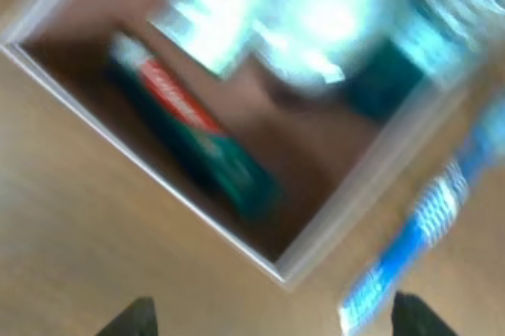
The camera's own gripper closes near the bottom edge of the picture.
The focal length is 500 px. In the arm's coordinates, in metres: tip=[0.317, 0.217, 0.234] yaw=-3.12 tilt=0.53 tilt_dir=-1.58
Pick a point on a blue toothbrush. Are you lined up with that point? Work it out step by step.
Blue toothbrush: pixel (501, 135)
Spot straight below the gripper: (258, 237)
Offset right in the picture ≈ 0.168 m
Offset up in the picture ≈ 0.066 m
Picture right, in the arm's axes = (cos(yaw), sin(yaw)) = (cos(-3.12), sin(-3.12)) = (-1.000, -0.022)
Picture up, in the arm's axes = (-sin(yaw), cos(yaw)) = (0.022, -1.000)
Move = offset right * picture right + offset up * picture up = 0.168 * (-1.000, -0.022) + 0.066 * (0.022, -1.000) = (-0.167, -0.070) m
Goal = tip + move = (0.317, 0.217) + (-0.167, -0.070) = (0.150, 0.147) m
Length of the move = sqrt((-0.167)^2 + (-0.070)^2) = 0.181 m
Lined up (within 0.02 m)? 0.181 >= 0.02, so no
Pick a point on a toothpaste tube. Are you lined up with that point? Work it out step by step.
Toothpaste tube: pixel (208, 151)
Spot straight below the gripper: (258, 237)
Offset right in the picture ≈ -0.033 m
Offset up in the picture ≈ 0.052 m
Picture right, in the arm's axes = (cos(yaw), sin(yaw)) = (cos(-3.12), sin(-3.12)) = (-1.000, -0.022)
Picture up, in the arm's axes = (-sin(yaw), cos(yaw)) = (0.022, -1.000)
Move = offset right * picture right + offset up * picture up = -0.033 * (-1.000, -0.022) + 0.052 * (0.022, -1.000) = (0.034, -0.051) m
Goal = tip + move = (0.317, 0.217) + (0.034, -0.051) = (0.351, 0.166) m
Length of the move = sqrt(0.034^2 + (-0.051)^2) = 0.061 m
Lined up (within 0.02 m)? 0.061 >= 0.02, so no
